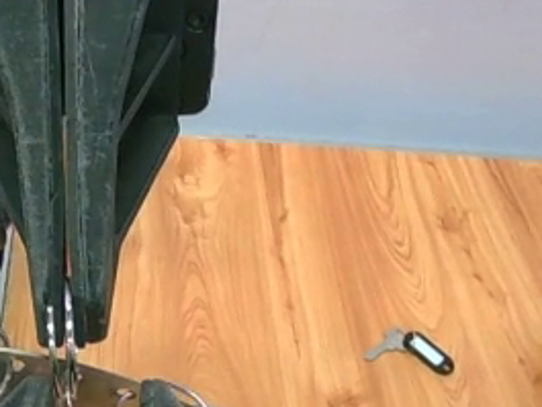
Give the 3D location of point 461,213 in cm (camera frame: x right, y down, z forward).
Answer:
(18.9, 1.3, 85.6)

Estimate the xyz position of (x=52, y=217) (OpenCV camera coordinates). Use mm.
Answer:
(-40, 2, 141)

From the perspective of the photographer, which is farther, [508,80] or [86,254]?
[508,80]

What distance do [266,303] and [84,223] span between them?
1.903ft

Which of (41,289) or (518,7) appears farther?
(518,7)

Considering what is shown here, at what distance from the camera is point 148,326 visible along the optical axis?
66.7 centimetres

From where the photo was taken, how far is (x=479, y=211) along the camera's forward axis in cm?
86.4

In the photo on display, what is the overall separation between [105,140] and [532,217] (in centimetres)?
78.7

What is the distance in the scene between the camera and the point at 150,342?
65.5cm

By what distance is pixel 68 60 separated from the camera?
0.144m

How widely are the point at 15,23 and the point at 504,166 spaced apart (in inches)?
32.99

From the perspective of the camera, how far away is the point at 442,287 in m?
0.774

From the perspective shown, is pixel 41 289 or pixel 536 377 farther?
pixel 536 377

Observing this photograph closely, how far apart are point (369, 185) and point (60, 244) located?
732 millimetres

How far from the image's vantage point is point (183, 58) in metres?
0.189

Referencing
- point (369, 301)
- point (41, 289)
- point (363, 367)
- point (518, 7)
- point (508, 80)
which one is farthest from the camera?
point (508, 80)

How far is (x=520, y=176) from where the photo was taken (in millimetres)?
921

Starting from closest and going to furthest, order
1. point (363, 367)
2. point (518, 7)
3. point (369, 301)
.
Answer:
point (363, 367), point (369, 301), point (518, 7)

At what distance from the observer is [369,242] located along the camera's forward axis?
2.618ft

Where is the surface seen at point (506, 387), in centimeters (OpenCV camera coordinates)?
(19.7, 15.7, 70.3)

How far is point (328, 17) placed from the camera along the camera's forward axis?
858mm

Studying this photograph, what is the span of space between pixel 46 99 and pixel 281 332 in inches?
22.32

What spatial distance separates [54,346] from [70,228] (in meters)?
0.022
